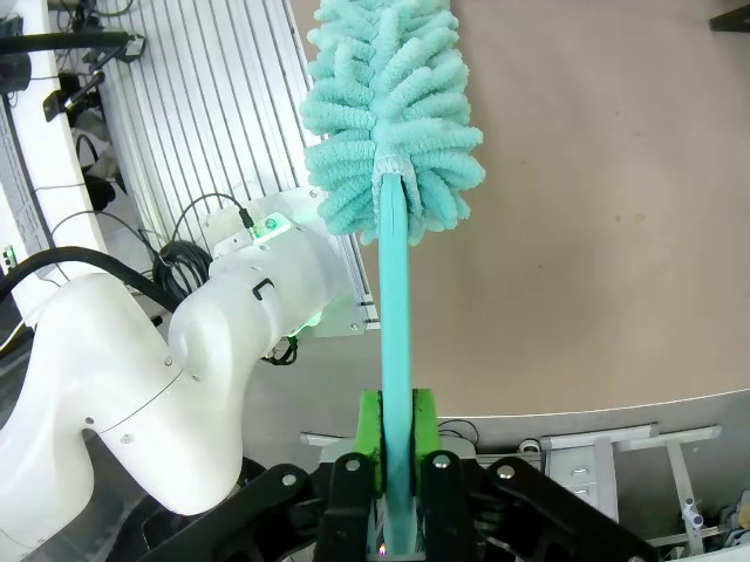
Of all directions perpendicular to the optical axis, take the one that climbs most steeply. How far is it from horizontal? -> about 30 degrees
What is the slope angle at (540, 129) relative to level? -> about 0 degrees
